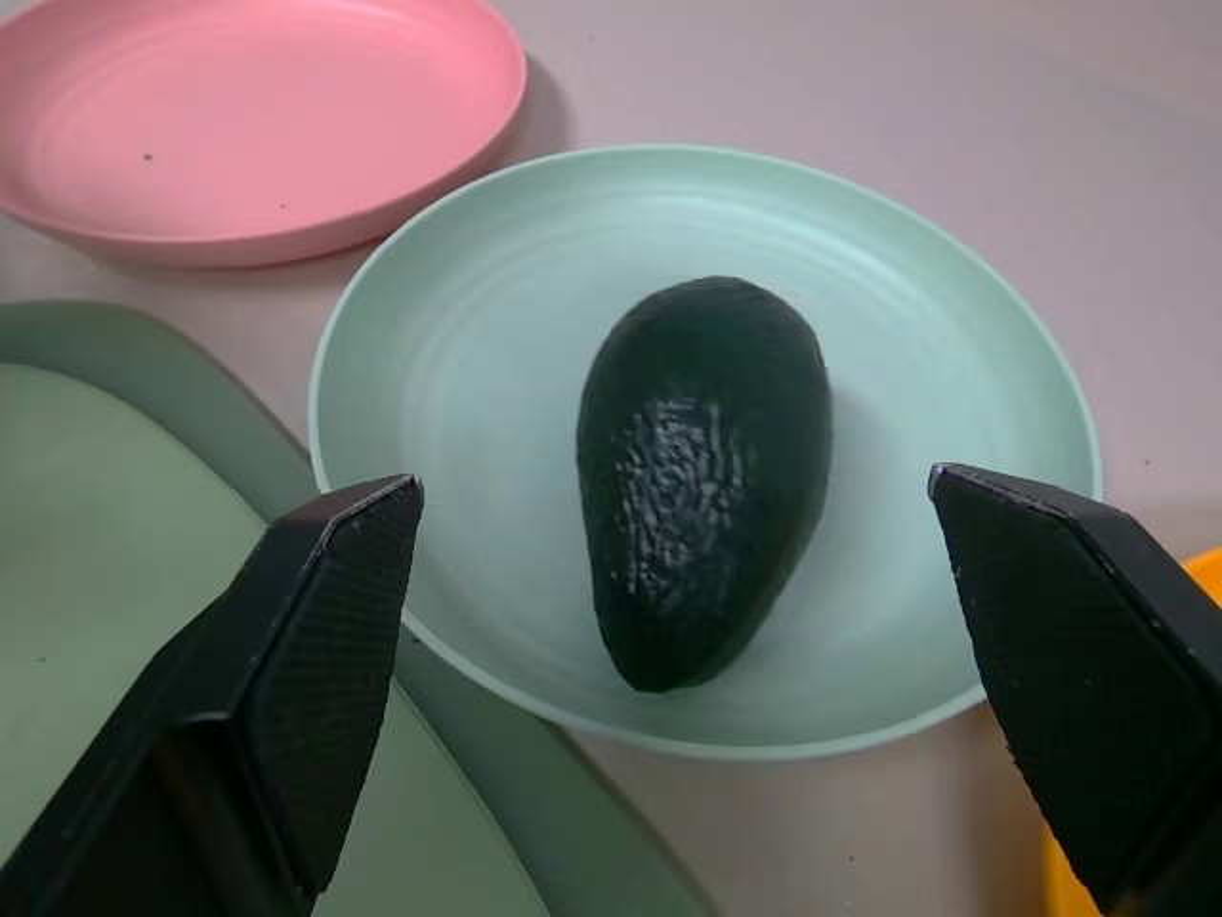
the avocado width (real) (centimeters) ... 5.1
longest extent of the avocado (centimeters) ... 8.8
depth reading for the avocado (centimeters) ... 15.2
